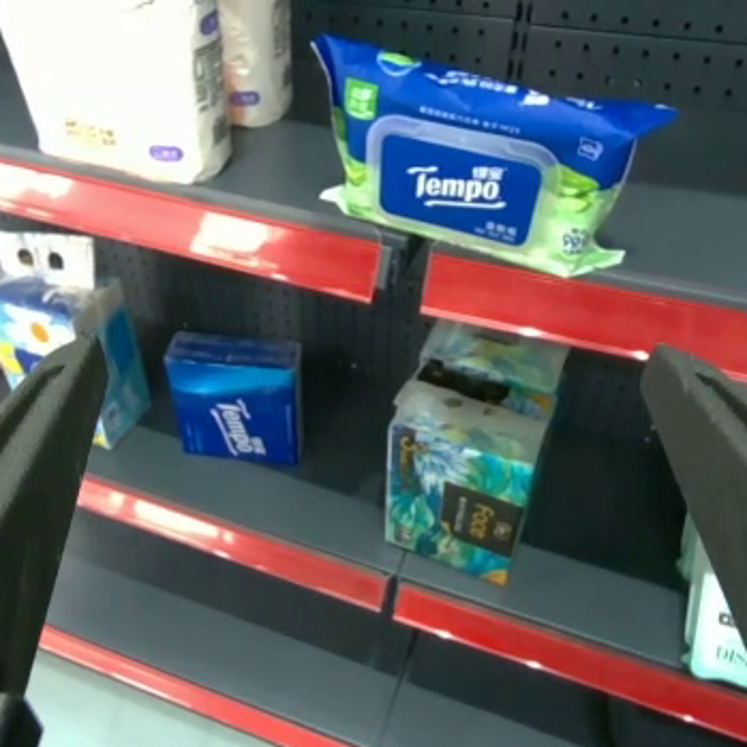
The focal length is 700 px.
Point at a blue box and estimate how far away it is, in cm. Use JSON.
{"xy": [232, 397], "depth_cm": 80.1}
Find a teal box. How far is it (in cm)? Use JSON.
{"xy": [467, 463], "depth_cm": 62.3}
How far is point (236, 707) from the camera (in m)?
1.09
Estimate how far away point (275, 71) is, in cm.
57.2
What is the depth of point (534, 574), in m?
0.74
